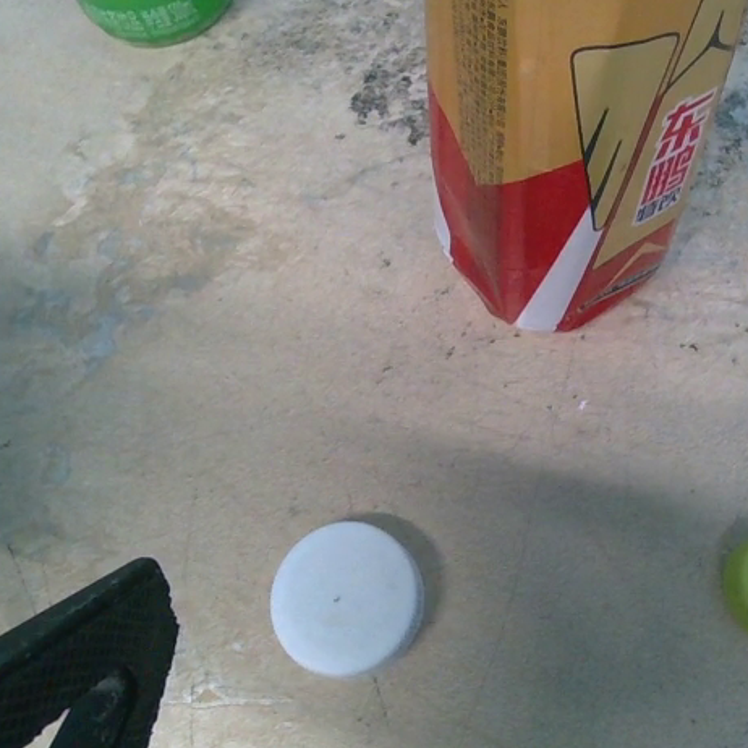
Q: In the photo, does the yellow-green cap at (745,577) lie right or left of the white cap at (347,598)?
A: right
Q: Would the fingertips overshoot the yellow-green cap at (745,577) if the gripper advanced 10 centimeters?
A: yes
